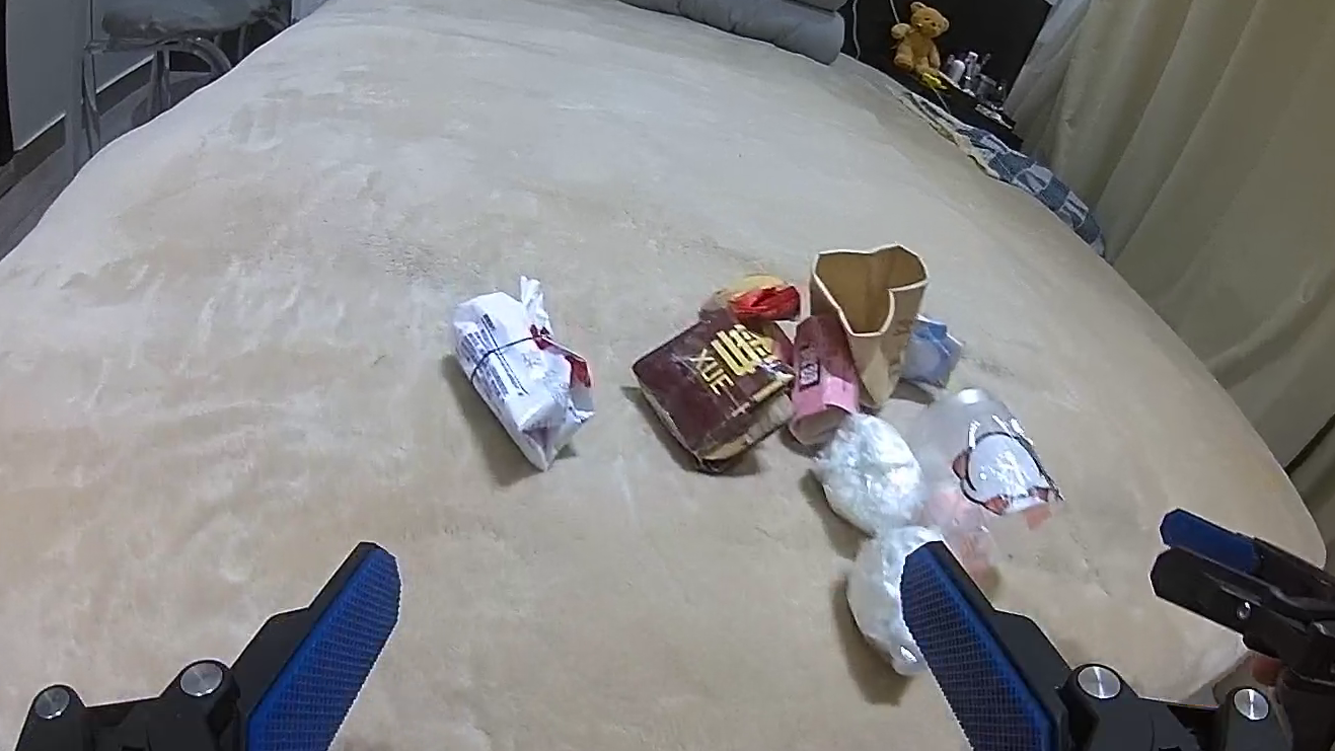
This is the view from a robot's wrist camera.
> narrower than 30 millimeters, the brown snack wrapper at (716, 382)? Return JSON.
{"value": false}
> I need to know which of the tan paper bag and the brown snack wrapper at (716, 382) is farther from the camera. Return JSON.
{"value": "tan paper bag"}
> Measure the straight-line distance from the tan paper bag at (874, 291) to the brown snack wrapper at (716, 382). Report lengths in mm. Return JSON.
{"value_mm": 109}
